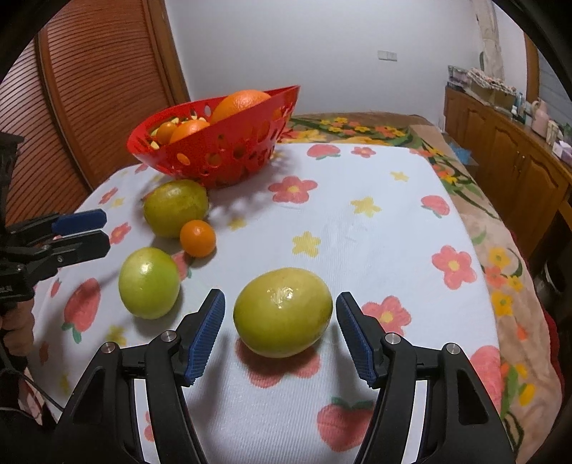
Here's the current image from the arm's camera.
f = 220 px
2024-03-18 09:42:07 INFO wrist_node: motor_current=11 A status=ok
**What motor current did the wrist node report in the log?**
The wrist node reported a motor current of 11 A.

**Find how much deeper the flowered tablecloth at x=375, y=232 is than the yellow-green fruit at x=282, y=312 in this image. Use a full sentence.**
From the camera, the flowered tablecloth at x=375, y=232 is more distant than the yellow-green fruit at x=282, y=312 by 8.3 centimetres.

**How far is pixel x=369, y=100 from me, looking through this camera? Use a full sentence.**
In camera coordinates, pixel x=369, y=100 has a depth of 161.8 centimetres.

**Give the 3D distance separating the flowered tablecloth at x=375, y=232 and pixel x=423, y=113. Use a full sentence.**
The flowered tablecloth at x=375, y=232 and pixel x=423, y=113 sit about 220.9 centimetres from each other.

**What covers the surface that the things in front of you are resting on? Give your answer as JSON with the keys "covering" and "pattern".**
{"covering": "tablecloth", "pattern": "flowers"}

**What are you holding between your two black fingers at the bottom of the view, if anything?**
Nothing, the fingers are open

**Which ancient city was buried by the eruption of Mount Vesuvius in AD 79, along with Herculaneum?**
The city of Pompeii was buried by that eruption.

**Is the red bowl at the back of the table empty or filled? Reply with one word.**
Filled

**How far off is pixel x=196, y=266 from the yellow-green fruit at x=282, y=312? Use a full sentence.**
The segment joining the yellow-green fruit at x=282, y=312 and pixel x=196, y=266 has a length of 11.5 centimetres.

